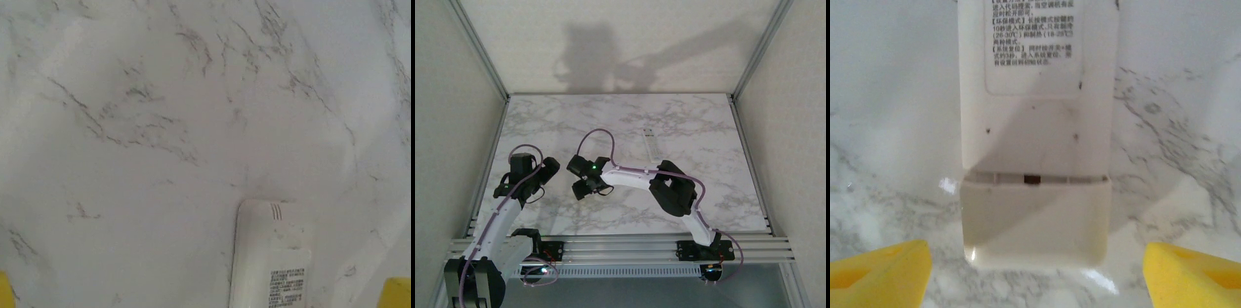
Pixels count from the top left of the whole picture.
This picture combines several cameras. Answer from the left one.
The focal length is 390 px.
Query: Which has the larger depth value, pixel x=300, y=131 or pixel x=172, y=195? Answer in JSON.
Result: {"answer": "pixel x=300, y=131"}
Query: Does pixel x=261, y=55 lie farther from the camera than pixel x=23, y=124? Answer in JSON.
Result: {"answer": true}
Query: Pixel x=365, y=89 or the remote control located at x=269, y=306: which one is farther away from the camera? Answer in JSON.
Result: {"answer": "pixel x=365, y=89"}
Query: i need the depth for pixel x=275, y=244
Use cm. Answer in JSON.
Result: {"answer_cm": 21.1}
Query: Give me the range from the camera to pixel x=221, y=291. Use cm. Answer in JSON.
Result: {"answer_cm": 21.2}
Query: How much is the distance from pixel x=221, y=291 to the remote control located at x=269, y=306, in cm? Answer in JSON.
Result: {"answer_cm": 2.7}
